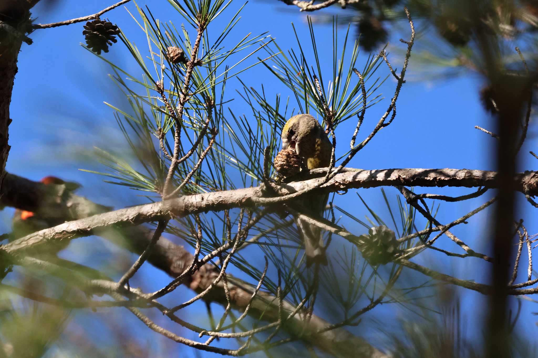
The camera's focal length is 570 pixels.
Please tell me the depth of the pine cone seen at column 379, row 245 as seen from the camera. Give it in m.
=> 0.537 metres
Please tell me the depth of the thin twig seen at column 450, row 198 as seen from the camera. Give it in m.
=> 0.547 metres
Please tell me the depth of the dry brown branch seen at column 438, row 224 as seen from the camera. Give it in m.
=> 0.571 metres
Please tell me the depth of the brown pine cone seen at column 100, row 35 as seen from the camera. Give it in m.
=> 0.660 metres
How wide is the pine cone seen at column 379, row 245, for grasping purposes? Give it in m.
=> 0.037 metres
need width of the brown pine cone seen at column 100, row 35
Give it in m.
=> 0.040 metres
